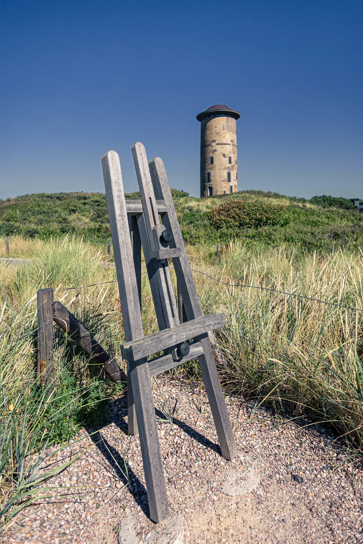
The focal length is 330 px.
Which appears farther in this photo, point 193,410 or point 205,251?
point 205,251

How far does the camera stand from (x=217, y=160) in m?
29.3

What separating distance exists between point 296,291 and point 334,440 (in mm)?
1652

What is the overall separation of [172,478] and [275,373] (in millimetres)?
1199

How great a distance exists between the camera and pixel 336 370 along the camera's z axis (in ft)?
8.11

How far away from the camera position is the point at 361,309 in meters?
2.87

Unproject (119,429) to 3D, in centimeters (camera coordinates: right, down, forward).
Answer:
(-47, 118, 248)

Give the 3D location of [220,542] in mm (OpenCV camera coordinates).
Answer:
(197, 1378, 1685)

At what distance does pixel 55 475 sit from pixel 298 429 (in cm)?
171

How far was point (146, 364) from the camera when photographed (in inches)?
72.8

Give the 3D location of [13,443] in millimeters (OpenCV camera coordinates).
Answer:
(-990, 1011, 1954)

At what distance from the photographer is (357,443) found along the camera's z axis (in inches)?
90.0

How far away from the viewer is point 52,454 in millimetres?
1822

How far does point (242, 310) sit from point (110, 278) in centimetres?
262

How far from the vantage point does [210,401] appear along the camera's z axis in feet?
7.27

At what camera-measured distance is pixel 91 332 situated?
124 inches

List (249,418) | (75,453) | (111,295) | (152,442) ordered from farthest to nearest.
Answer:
(111,295) → (249,418) → (75,453) → (152,442)

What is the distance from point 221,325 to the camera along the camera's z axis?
2.17 metres

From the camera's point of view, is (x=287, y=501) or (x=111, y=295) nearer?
(x=287, y=501)

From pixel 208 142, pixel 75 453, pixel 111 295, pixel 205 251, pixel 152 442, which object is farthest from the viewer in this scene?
pixel 208 142

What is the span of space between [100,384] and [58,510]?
1.08 m

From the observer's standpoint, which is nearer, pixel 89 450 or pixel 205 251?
pixel 89 450

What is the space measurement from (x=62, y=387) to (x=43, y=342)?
38 centimetres
